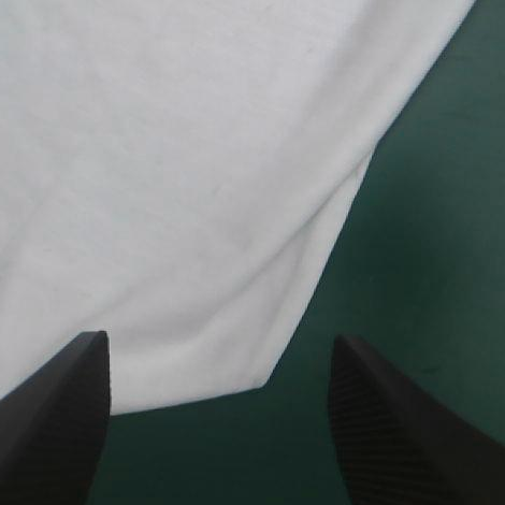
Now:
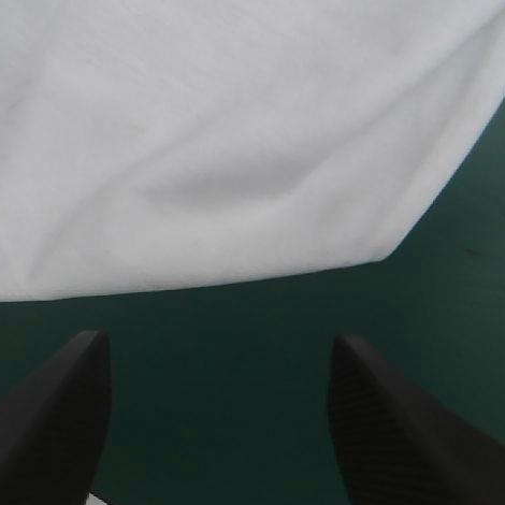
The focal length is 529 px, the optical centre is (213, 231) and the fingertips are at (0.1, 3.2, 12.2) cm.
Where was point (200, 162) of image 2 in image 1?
[128, 318]
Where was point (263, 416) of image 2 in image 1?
out of view
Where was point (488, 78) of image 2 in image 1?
[307, 262]
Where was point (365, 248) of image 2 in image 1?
[246, 378]
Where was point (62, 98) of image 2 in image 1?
[33, 274]
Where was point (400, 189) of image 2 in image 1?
[264, 336]
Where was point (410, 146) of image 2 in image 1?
[266, 306]
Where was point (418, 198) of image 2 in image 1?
[277, 342]
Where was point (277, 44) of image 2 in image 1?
[174, 238]
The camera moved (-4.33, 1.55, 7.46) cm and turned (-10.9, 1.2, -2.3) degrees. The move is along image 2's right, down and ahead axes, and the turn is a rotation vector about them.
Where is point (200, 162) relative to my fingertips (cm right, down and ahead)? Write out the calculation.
In image 1: (128, 318)
Lens distortion: small
Corrected for the turn = (128, 318) rotated by (10.9, -1.2, 2.3) degrees = (116, 213)
Shift in x = 116 - 200 = -84 px
Pixels from centre = 116 - 213 = -97 px
Depth = (focal length * move right - pixels from centre * move ahead) / shift = (529 * (-4.33) - (-97) * 7.46) / (-84) = (-2290.57 - (-723.62)) / (-84) = -1566.95 / (-84) = 18.7 cm
Right of the camera = (x - centre x) * depth / focal length = (200 - 213) * 18.7 / 529 = -0.5 cm
Down from the camera = (y - centre y) * depth / focal length = (162 - 231) * 18.7 / 529 = -2.4 cm
From the fingertips = (right, down, depth) - fingertips = (-0.5, -2.4, 18.7) - (0.1, 3.2, 12.2) = (-0.6, -5.6, 6.5) cm
Between the fingers? no
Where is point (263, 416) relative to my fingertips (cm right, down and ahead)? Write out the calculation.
In image 1: out of view, so can't triangulate
Estimated depth ≈ 21.2 cm
Right of the camera = (x - centre x) * depth / focal length = (263 - 213) * 21.2 / 529 = 2.0 cm
Down from the camera = (y - centre y) * depth / focal length = (416 - 231) * 21.2 / 529 = 7.4 cm
From the fingertips = (right, down, depth) - fingertips = (2.0, 7.4, 21.2) - (0.1, 3.2, 12.2) = (1.9, 4.2, 9.0) cm
Between the fingers? no
